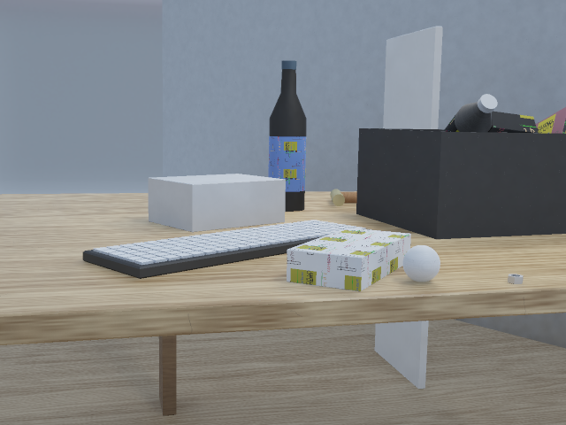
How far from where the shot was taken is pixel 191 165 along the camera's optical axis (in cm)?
572.8

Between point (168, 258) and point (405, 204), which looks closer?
point (168, 258)

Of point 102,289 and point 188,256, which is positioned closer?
point 102,289

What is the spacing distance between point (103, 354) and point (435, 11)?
2.569 m

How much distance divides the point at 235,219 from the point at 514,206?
0.463 meters

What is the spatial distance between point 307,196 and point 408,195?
529 mm

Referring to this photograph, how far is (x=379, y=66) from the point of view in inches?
166.17

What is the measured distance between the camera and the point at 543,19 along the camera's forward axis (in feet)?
11.321

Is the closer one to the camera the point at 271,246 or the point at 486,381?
the point at 271,246

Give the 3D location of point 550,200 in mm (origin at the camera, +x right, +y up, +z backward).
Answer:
(450, 20, -1159)

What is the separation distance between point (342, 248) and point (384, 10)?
3636mm

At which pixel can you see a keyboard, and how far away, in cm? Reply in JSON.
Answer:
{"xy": [208, 249], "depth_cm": 88.8}

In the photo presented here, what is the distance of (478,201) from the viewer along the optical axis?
43.81 inches

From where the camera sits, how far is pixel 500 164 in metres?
1.116

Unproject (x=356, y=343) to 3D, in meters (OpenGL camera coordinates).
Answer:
(0.377, -0.666, -3.518)

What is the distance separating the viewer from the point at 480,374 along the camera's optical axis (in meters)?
3.117

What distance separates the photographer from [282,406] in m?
2.720

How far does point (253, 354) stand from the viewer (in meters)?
3.316

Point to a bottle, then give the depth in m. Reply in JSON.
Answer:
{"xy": [288, 140], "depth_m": 1.376}
